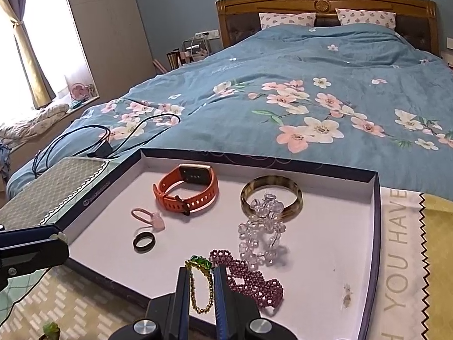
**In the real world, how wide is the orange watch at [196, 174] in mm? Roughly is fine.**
68

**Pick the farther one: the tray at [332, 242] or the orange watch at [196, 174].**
orange watch

